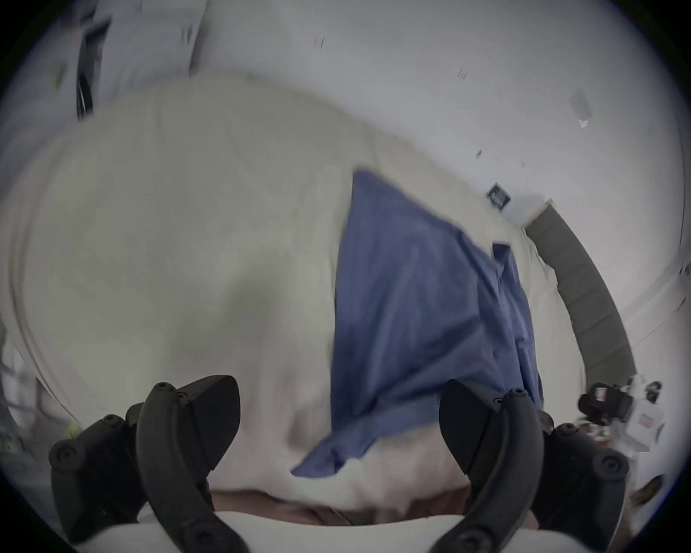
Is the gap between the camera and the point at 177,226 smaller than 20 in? Yes
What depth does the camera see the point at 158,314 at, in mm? 143 mm
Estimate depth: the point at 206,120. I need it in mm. 304 mm
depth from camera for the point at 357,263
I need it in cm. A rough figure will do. 27 cm
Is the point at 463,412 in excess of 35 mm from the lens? Yes
